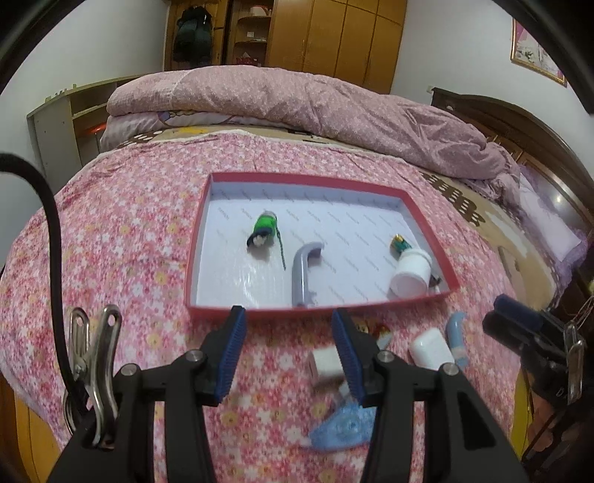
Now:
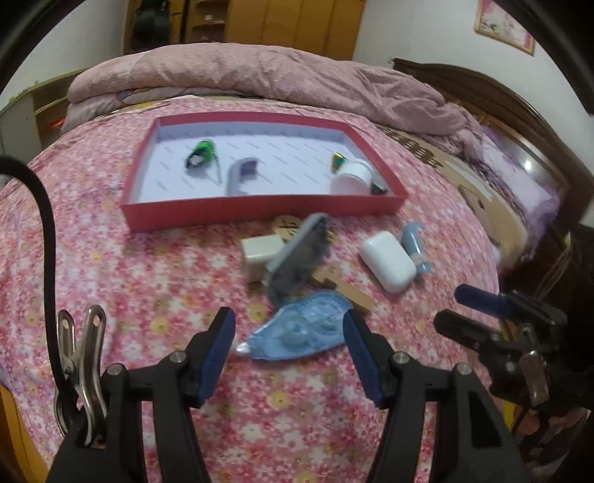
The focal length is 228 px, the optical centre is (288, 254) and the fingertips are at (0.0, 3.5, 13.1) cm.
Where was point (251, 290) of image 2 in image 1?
[315, 391]
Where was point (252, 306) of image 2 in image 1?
[315, 405]
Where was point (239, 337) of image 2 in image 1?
[302, 432]
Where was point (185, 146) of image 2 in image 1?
[243, 212]
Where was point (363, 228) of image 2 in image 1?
[415, 320]
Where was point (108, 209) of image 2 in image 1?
[162, 283]
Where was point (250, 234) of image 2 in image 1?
[316, 335]
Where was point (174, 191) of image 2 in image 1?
[236, 275]
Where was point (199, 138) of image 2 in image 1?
[257, 201]
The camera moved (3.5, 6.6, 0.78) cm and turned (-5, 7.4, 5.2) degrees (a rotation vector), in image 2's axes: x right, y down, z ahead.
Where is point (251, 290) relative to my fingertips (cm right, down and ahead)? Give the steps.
Same point in image 1: (315, 391)
Lens distortion: too large to triangulate
Depth by eye: about 15.7 cm
Right of the camera = (x - centre x) * depth / focal length = (251 - 288) * 15.7 / 228 = -2.5 cm
Down from the camera = (y - centre y) * depth / focal length = (290 - 254) * 15.7 / 228 = 2.5 cm
Offset = (right, down, depth) - fingertips = (-2.5, 2.5, 15.7) - (0.0, 3.5, 13.1) = (-2.5, -1.0, 2.6) cm
If I closed now, would that point be between the fingertips? no
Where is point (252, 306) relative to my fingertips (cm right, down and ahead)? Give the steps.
Same point in image 1: (315, 405)
Lens distortion: too large to triangulate
Depth by eye: about 15.0 cm
Right of the camera: about -2.4 cm
Down from the camera: about 3.6 cm
Offset = (right, down, depth) - fingertips = (-2.4, 3.6, 15.0) - (0.0, 3.5, 13.1) = (-2.4, 0.1, 1.9) cm
If I closed now, would that point be between the fingertips? no
